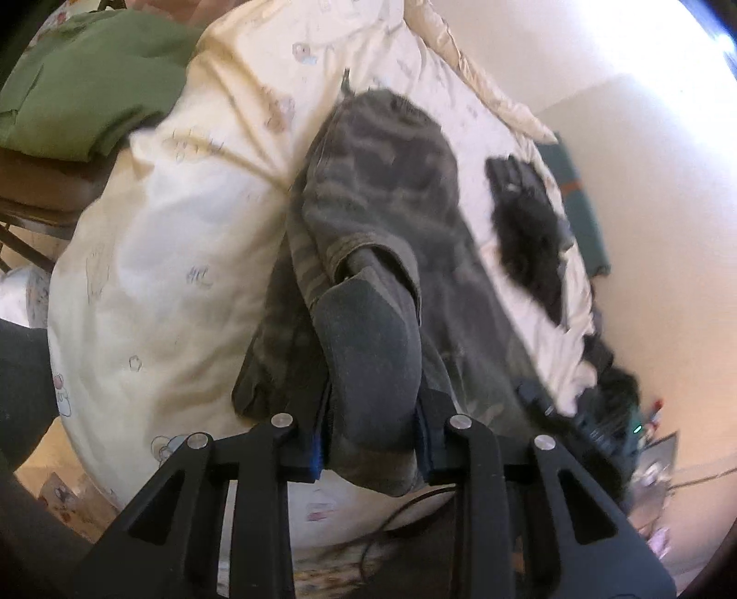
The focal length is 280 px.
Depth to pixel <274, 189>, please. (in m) around 0.243 meters
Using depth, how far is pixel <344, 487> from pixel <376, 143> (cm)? around 36.0 centimeters
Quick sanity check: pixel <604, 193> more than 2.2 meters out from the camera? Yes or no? no
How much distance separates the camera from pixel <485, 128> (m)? around 0.737 meters
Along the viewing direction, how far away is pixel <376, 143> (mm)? around 302 millimeters
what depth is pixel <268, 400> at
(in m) around 0.179 meters
